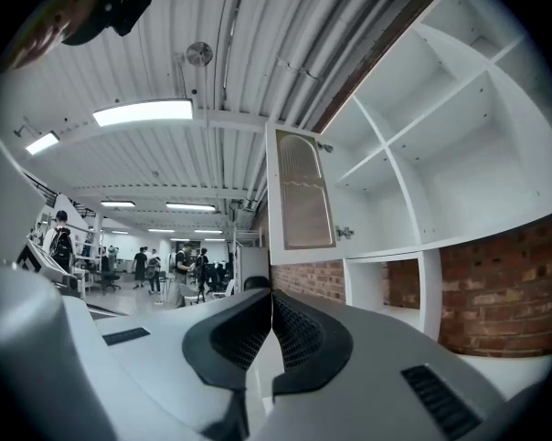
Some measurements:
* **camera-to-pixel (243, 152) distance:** 2.05 metres.
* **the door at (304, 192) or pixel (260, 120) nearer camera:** The door at (304, 192).
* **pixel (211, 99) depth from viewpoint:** 1.15 metres.
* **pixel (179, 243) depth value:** 4.10 metres.
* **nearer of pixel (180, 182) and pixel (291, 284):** Pixel (291, 284).
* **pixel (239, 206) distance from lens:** 3.54 metres.
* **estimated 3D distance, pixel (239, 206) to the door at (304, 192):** 3.20 metres.
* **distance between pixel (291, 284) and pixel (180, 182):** 2.93 metres.
